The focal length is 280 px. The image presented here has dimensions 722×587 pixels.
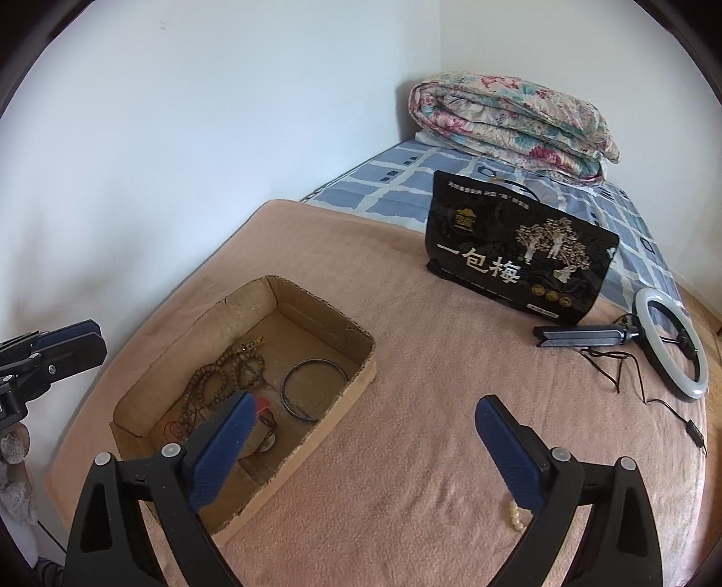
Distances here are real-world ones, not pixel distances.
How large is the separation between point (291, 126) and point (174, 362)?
0.503 metres

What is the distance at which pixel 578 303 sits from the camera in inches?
10.36

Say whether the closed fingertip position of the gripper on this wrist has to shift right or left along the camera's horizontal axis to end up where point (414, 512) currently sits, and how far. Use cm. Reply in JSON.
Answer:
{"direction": "right", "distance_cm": 4.4}

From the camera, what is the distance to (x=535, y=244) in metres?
0.269

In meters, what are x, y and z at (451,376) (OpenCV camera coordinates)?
(0.095, 0.067, 0.283)

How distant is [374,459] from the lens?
23.1 centimetres

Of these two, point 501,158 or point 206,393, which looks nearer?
point 206,393

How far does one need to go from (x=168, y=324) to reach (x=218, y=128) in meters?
0.331

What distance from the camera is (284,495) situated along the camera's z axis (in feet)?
0.682

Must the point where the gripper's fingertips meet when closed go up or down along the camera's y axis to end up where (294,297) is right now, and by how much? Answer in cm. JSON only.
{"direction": "up", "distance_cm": 5.5}

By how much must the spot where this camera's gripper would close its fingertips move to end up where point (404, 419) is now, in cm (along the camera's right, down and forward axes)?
(3.9, 6.7, 12.7)

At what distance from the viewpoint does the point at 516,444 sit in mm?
72

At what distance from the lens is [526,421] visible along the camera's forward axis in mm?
239

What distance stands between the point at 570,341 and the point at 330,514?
1.100ft

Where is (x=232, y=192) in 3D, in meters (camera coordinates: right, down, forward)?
(-0.241, -0.223, 0.436)

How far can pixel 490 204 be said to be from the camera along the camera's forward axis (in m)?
0.276

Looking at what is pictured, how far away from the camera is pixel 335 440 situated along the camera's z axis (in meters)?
0.244

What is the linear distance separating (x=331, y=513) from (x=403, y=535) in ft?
0.216

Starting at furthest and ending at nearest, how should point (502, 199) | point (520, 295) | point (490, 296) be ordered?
1. point (490, 296)
2. point (520, 295)
3. point (502, 199)

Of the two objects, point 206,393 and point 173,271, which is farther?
point 173,271

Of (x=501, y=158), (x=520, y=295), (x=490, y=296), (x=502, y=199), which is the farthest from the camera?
(x=501, y=158)

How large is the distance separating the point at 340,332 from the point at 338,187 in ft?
1.529

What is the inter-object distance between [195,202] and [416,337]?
0.408 m

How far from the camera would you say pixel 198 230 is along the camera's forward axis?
0.405m

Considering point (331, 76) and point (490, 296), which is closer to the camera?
point (490, 296)

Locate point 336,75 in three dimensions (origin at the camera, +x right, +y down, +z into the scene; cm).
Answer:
(-6.6, -58.3, 49.0)

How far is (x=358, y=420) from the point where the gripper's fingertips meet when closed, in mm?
145
